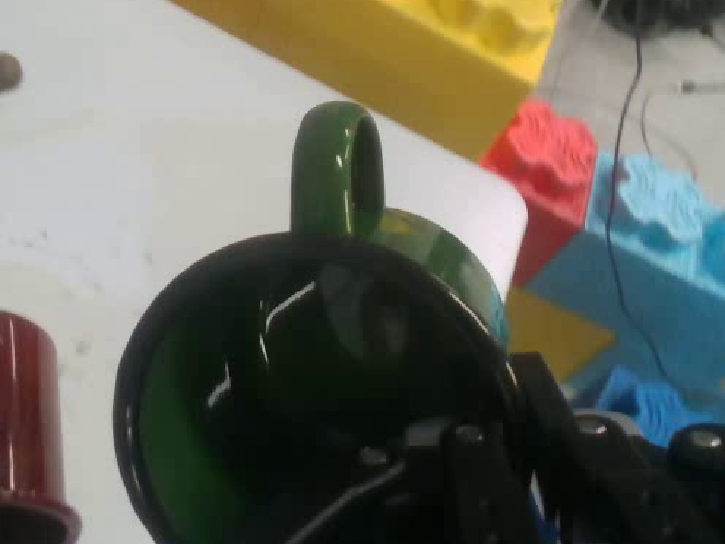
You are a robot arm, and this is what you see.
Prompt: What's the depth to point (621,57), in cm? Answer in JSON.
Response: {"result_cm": 208.3}

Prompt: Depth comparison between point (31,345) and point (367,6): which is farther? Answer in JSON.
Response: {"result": "point (367,6)"}

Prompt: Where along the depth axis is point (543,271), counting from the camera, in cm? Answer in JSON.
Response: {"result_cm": 119.0}

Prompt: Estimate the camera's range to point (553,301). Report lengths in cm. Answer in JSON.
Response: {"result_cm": 122.7}

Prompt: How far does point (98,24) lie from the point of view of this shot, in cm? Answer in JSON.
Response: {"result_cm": 62.4}

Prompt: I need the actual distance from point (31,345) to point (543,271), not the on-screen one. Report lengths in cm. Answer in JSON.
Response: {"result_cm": 90.3}

